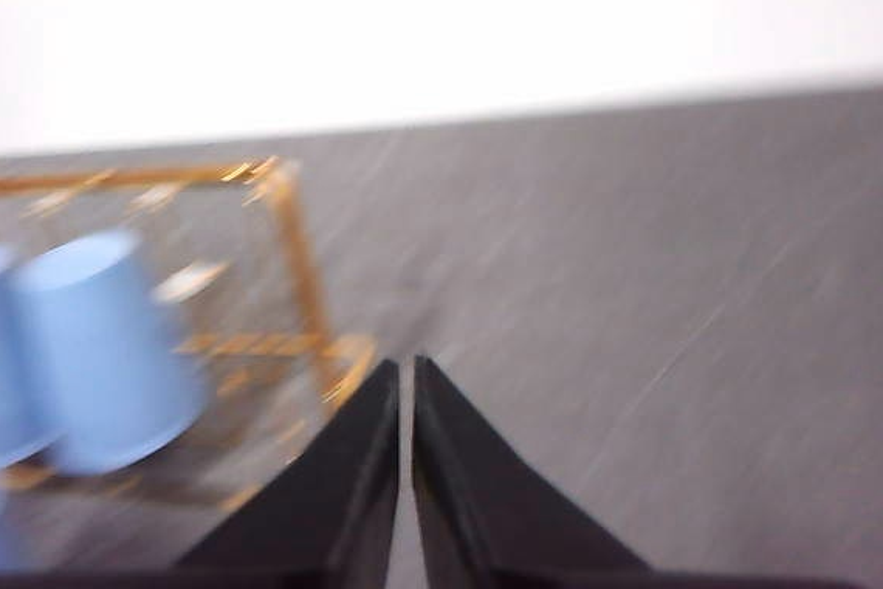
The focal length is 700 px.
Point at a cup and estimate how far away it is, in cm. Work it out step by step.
Position in the image: (127, 394)
Edge pixels: (86, 236), (135, 460)
Apparent size = sqrt((135 - 86)^2 + (460 - 236)^2) = 229 px
Physical size: about 12.7 cm
Distance = focal length * physical size / apparent size = 700 * 12.7 / 229 = 38.8 cm
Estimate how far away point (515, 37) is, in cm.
74.7
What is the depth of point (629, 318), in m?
0.47
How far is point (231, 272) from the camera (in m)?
0.62
